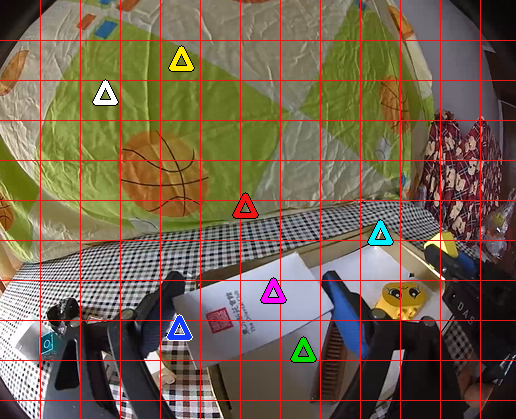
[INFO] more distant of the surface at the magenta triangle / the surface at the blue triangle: the surface at the blue triangle
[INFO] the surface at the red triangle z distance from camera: 36.5 cm
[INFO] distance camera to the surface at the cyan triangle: 27.2 cm
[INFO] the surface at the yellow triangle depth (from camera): 21.6 cm
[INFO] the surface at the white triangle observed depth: 20.0 cm
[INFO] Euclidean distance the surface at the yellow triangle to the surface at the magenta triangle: 33.5 cm
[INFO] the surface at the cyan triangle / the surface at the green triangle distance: 21.9 cm
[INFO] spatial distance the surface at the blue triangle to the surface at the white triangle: 36.4 cm
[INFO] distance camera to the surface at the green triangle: 16.5 cm
